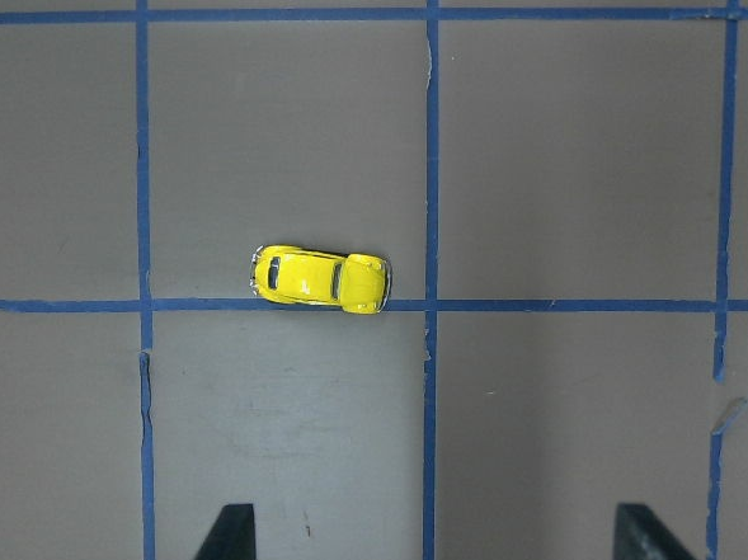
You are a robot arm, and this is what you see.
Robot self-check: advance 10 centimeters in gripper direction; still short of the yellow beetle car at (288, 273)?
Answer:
Yes.
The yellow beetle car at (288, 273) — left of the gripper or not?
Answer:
Yes.
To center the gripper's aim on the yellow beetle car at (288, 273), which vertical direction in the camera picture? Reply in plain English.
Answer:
Move the hand up.
